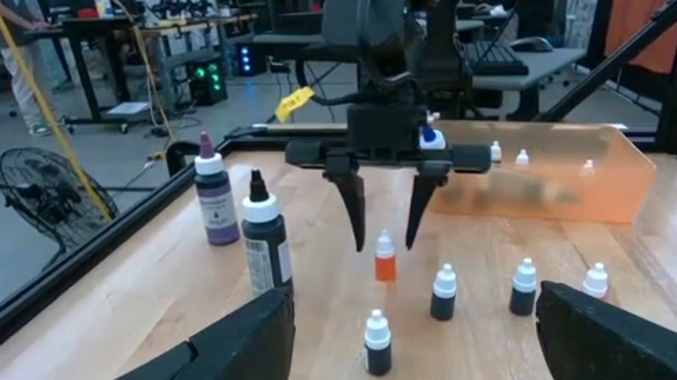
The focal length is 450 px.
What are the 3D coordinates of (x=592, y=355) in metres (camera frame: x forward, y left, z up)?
(0.077, -0.047, -0.030)

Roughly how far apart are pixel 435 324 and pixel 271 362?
289mm

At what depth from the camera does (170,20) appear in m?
3.95

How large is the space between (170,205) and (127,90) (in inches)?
148.30

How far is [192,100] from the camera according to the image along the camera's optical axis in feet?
14.56

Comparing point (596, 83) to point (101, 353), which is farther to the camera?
point (596, 83)

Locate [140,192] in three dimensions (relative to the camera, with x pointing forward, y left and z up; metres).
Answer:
(2.765, 1.183, -0.021)

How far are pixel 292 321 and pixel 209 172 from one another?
1.262ft

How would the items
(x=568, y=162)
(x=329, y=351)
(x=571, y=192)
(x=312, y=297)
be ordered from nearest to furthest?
(x=329, y=351), (x=312, y=297), (x=571, y=192), (x=568, y=162)

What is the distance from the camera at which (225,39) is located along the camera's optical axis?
15.245 feet

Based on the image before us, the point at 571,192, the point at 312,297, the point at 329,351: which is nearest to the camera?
the point at 329,351

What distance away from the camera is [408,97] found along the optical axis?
377mm

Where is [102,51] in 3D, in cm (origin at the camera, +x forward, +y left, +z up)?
(377.6, 188.0, 110.1)

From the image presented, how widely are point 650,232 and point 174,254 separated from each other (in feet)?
1.67

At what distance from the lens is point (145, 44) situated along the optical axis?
12.443 feet

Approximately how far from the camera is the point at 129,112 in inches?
150.35

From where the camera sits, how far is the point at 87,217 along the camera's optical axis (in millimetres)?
1919

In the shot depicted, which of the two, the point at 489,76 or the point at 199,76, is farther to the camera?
the point at 199,76

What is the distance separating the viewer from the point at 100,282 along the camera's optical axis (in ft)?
1.46

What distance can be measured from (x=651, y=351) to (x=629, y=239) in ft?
1.51

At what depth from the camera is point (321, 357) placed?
327 millimetres

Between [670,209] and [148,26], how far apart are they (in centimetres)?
395.0

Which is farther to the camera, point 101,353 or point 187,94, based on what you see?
point 187,94
